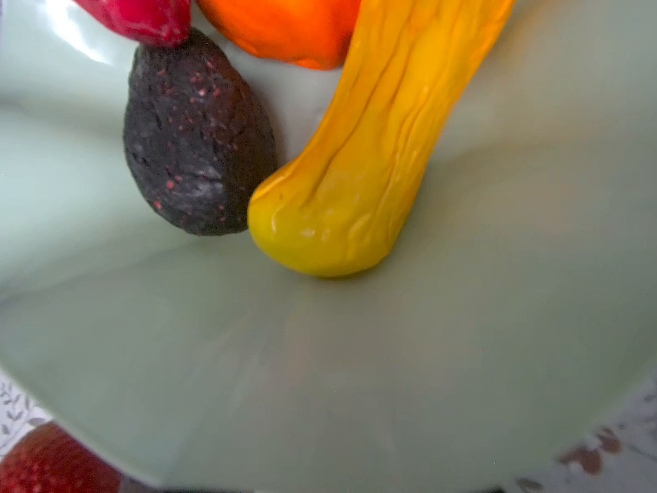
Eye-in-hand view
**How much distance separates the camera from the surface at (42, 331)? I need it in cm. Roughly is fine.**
7 cm

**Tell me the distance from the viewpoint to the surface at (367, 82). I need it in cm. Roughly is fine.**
7 cm

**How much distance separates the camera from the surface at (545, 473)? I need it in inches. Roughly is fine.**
3 in

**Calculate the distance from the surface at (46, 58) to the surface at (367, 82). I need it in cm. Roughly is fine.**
13 cm

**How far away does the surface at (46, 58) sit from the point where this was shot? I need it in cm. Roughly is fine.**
11 cm

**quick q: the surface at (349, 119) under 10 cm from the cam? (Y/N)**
Y

